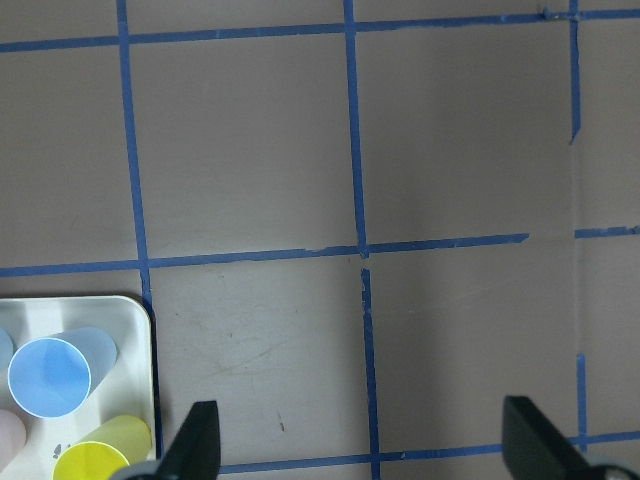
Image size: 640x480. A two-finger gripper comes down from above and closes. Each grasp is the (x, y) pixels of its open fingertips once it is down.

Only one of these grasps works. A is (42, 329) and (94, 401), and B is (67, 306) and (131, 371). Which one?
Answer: A

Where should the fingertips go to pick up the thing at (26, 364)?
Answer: [[45, 326], [97, 400]]

